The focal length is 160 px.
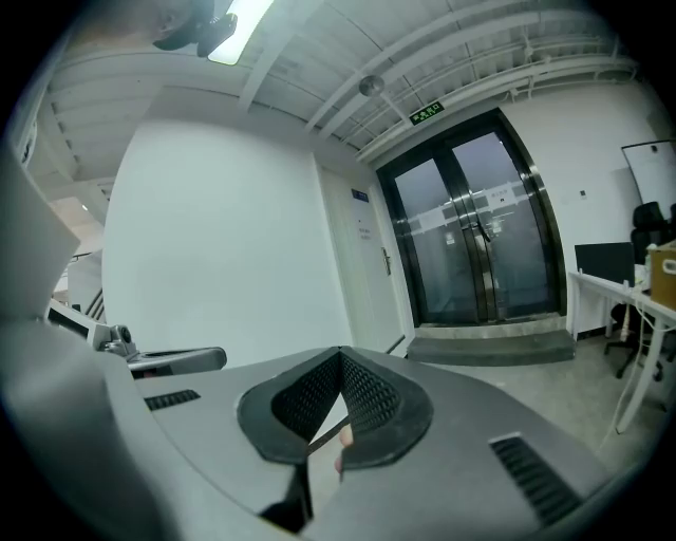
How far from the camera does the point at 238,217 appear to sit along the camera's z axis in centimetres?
79.8

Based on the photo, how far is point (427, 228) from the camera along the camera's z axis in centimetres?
188.6

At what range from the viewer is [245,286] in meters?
0.78

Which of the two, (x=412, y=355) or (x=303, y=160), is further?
(x=412, y=355)

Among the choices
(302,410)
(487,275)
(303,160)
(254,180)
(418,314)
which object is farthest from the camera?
(418,314)

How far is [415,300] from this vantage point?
205.5 cm

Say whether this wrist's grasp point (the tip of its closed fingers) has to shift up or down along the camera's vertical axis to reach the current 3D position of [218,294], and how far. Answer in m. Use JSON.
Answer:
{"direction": "down", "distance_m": 0.071}

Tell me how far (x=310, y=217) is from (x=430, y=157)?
183.3cm

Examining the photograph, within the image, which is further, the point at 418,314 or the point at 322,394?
the point at 418,314

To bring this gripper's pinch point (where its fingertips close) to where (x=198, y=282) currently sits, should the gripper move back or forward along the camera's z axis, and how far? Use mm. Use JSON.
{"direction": "forward", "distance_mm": 509}

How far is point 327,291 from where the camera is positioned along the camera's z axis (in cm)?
115.9

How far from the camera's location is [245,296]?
2.515 feet

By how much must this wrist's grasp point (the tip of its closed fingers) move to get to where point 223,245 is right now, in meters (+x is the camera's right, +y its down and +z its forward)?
(-0.606, -0.178, 0.619)

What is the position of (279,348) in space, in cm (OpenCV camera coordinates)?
(-34.8, 45.6, 83.2)

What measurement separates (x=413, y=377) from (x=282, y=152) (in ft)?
4.93

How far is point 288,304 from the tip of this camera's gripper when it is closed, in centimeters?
89.2

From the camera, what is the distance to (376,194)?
1948mm

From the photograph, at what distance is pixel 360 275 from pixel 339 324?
20.81 inches

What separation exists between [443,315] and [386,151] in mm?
2447

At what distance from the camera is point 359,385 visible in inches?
3.10

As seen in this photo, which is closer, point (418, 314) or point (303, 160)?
point (303, 160)

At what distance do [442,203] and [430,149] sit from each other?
29.92 inches

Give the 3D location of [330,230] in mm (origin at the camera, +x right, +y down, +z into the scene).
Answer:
(-76, -309, 1248)

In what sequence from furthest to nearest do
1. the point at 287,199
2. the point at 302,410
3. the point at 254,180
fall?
the point at 287,199 > the point at 254,180 > the point at 302,410

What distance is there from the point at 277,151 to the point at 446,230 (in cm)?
198.2

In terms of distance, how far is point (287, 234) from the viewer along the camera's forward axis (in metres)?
1.01

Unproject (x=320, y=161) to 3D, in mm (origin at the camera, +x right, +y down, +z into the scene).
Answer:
(-186, -1059, 1373)
